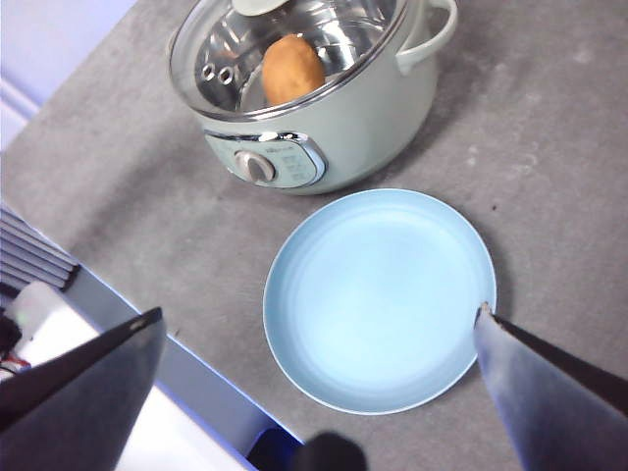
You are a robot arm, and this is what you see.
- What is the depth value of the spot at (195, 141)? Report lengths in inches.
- 23 inches.
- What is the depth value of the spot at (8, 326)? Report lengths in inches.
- 21 inches.
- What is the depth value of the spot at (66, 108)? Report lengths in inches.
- 29 inches.
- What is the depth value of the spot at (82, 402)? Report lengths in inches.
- 4 inches.
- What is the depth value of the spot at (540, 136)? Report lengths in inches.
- 16 inches.
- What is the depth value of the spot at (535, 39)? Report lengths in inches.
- 18 inches.
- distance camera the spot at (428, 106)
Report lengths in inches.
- 17 inches.
